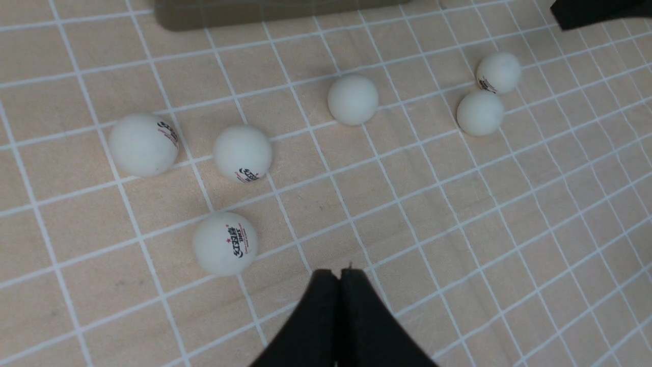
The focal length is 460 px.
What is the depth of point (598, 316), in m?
0.44
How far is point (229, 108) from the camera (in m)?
0.35
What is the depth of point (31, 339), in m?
0.26
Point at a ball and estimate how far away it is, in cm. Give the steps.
Position in the image: (143, 140)
Endpoints: (143, 113), (143, 176)
Span in pixels = 176 - 113 = 63 px
Real span ≈ 3.8 cm
Distance = focal length × real span / span in pixels = 460 × 3.8 / 63 = 27.7 cm
